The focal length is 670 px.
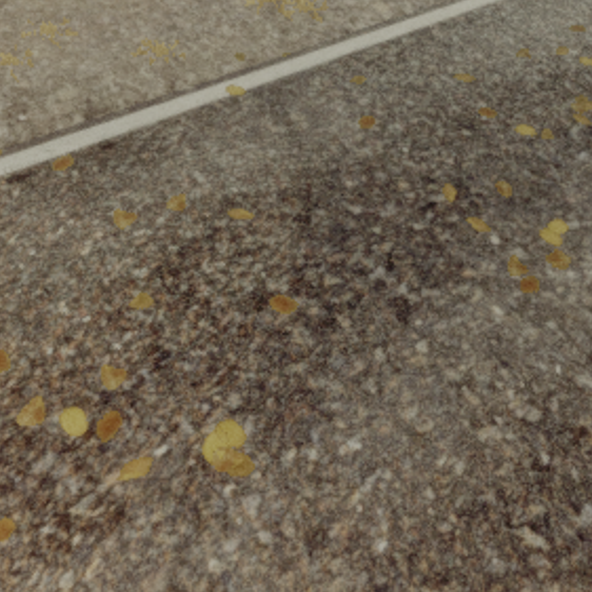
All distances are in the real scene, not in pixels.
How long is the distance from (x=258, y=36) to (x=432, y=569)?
164 inches

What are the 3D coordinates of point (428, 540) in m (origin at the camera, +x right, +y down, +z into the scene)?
(0.62, 1.07, 3.34)

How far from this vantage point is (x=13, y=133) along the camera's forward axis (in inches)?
182

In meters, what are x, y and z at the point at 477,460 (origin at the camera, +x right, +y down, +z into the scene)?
(0.91, 0.78, 3.55)

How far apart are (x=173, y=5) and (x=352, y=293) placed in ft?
10.9

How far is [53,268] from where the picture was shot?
3924mm

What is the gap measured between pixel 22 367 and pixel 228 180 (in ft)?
5.38

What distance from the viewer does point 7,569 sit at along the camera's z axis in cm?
313

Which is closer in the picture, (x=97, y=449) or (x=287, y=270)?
(x=97, y=449)

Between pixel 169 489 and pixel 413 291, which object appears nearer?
pixel 169 489

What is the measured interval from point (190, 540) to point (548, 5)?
5.49 meters

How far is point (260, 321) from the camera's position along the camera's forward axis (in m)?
3.84

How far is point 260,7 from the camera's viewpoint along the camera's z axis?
565 cm

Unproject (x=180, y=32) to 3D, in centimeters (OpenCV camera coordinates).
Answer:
(-98, -224, 542)

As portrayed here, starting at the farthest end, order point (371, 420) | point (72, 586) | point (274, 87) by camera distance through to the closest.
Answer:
1. point (274, 87)
2. point (371, 420)
3. point (72, 586)

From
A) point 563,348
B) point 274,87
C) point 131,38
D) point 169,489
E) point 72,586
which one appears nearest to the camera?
point 72,586

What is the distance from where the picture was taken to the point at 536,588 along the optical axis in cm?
328

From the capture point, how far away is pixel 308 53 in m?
5.24

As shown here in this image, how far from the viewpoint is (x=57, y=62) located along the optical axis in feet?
16.7

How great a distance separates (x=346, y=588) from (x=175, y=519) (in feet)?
2.63

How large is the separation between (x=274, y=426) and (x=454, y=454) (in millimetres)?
904

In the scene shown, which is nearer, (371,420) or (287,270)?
(371,420)

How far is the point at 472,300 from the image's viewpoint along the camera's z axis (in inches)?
159
